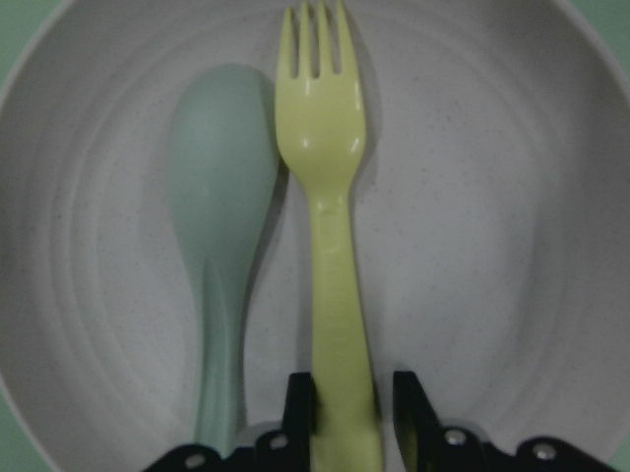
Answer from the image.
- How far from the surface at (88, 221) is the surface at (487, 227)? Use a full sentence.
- The actual distance between the surface at (487, 227) and the surface at (88, 221) is close to 130 mm.
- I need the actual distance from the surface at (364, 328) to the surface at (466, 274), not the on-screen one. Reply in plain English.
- Straight-line distance, the surface at (364, 328) to the surface at (466, 274): 36 mm.
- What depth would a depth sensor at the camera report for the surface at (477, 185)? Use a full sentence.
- The distance between the lens and the surface at (477, 185) is 138 mm.
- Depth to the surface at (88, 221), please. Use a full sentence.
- The range from the camera to the surface at (88, 221) is 153 mm.
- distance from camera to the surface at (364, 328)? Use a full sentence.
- The depth of the surface at (364, 328) is 146 mm.
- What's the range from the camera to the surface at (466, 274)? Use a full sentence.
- The camera depth at the surface at (466, 274) is 144 mm.
